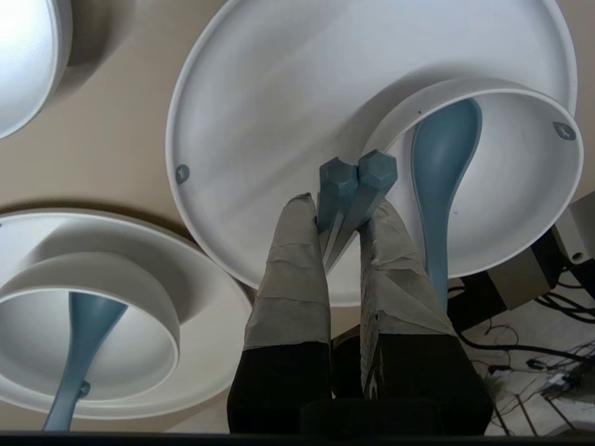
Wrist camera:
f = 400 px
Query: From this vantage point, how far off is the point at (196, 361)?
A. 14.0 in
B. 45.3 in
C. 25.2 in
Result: A
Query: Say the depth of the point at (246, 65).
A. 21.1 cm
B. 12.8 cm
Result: A
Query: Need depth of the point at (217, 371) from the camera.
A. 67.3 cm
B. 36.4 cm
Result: B
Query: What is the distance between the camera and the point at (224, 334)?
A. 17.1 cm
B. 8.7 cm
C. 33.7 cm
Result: C
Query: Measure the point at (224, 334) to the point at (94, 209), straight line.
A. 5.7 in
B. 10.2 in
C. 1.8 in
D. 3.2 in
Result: A
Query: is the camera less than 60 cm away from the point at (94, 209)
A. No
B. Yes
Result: B
